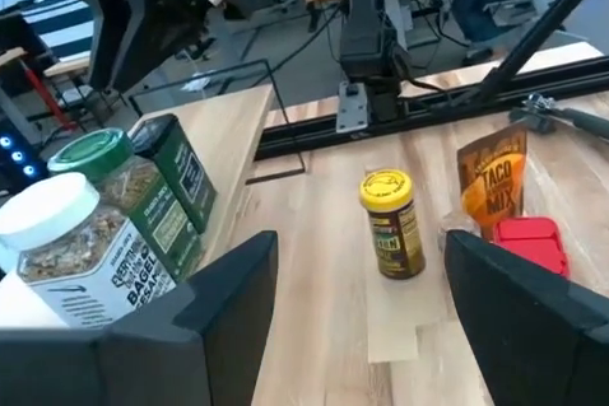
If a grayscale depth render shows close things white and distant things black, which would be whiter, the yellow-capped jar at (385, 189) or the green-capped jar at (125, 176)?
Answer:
The green-capped jar.
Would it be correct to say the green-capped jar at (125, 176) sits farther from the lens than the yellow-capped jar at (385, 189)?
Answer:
No.
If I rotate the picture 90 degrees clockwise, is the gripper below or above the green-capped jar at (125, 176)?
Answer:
Below.
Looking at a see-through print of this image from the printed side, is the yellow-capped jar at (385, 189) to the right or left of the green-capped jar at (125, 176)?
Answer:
Right.
